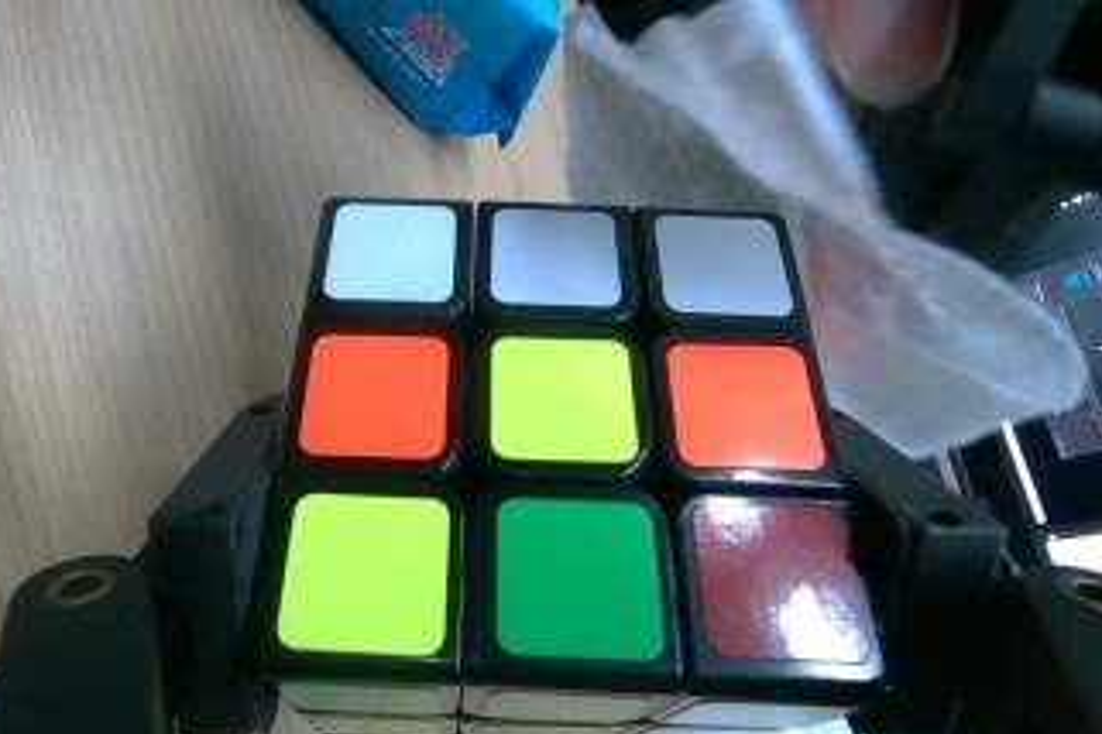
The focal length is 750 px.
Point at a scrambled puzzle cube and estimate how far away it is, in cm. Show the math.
Pixel: (564, 403)
Endpoints: (279, 475), (839, 475)
Size in pixels = 839 - 279 = 560 px
Physical size ≈ 5.9 cm
Depth = focal length × physical size / size in pixels = 750 × 5.9 / 560 = 7.9 cm
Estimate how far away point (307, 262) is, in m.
0.200
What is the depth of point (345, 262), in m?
0.092
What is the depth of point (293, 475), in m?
0.079
